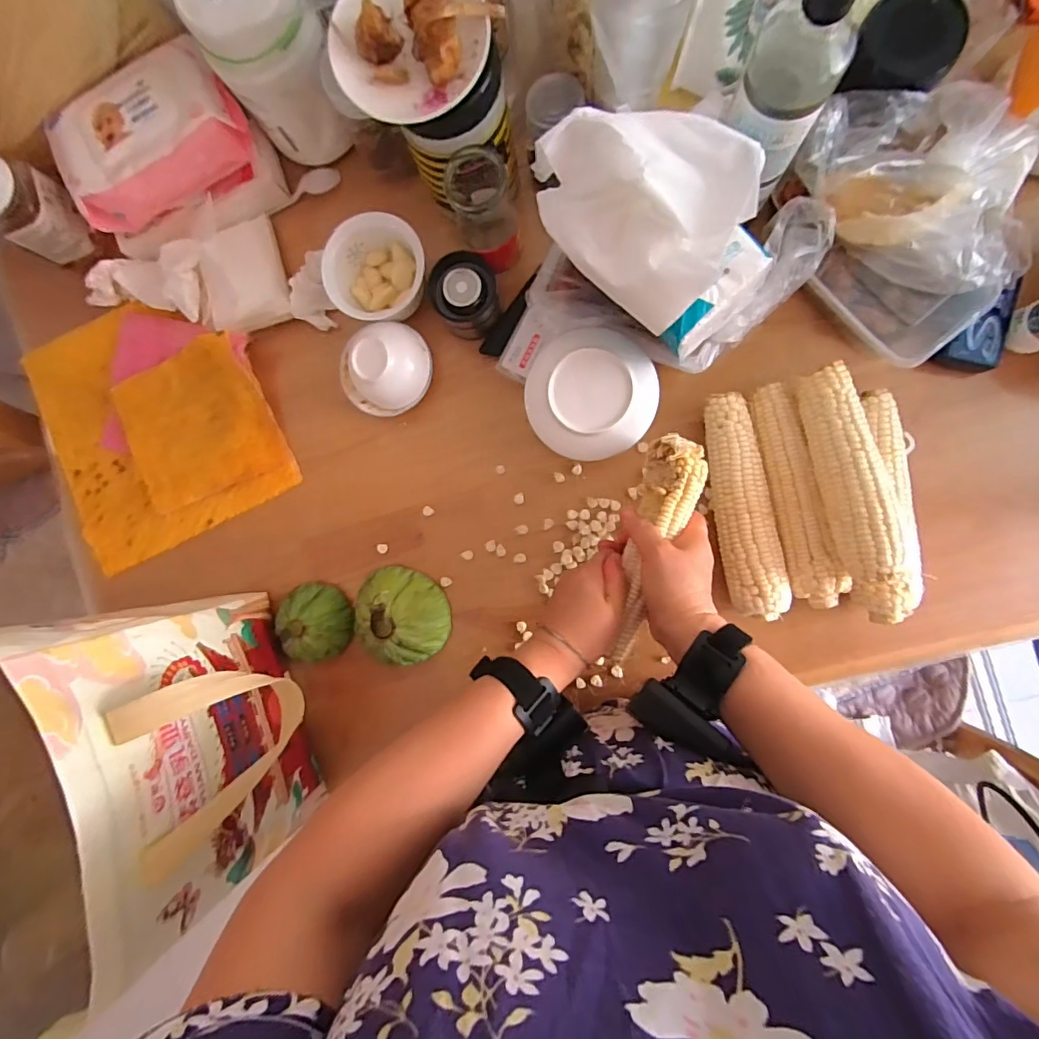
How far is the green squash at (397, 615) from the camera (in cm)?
51.3
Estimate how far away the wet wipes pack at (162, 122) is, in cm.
49.8
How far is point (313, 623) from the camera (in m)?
0.51
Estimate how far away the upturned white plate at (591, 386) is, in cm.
46.1
